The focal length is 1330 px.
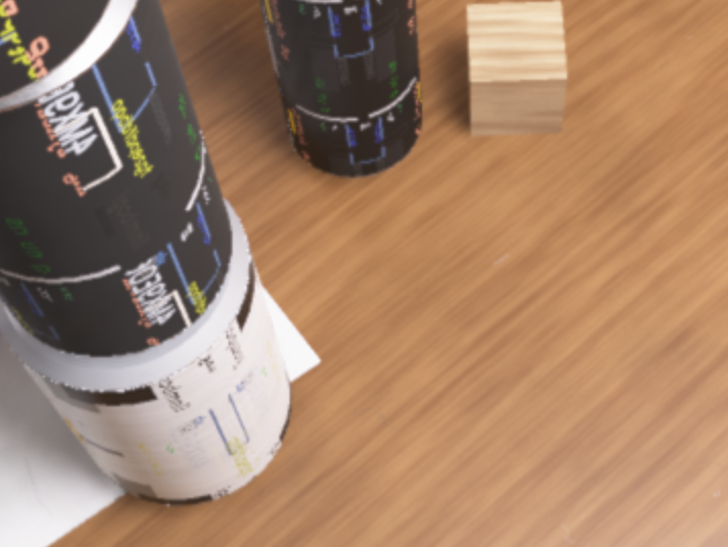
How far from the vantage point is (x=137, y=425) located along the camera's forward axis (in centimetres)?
39.1

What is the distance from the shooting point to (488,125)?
1.704ft

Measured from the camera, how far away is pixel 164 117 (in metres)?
0.301

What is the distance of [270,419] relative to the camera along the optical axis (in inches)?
17.40

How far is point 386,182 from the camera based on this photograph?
51.9 cm

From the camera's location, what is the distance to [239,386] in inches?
15.89

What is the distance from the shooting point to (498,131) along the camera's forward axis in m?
0.523

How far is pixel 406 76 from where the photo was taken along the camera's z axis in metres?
0.479

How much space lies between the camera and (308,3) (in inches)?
16.79

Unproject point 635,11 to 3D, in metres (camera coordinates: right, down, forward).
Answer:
(0.112, -0.108, 0.549)
